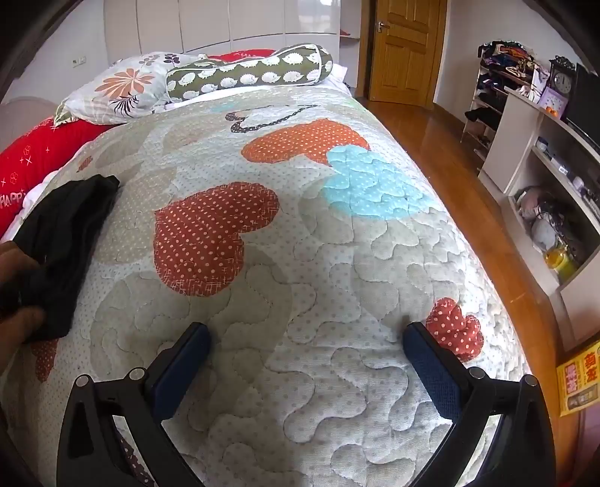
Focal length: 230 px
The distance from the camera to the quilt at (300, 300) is 114 millimeters.
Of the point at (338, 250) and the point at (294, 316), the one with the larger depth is the point at (338, 250).
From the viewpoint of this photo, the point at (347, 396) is 85 millimeters away.
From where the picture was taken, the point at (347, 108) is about 288 millimeters away.
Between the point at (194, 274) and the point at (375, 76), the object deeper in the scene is the point at (375, 76).
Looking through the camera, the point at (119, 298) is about 112 millimeters away.
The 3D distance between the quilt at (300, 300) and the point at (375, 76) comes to 2723 millimeters.
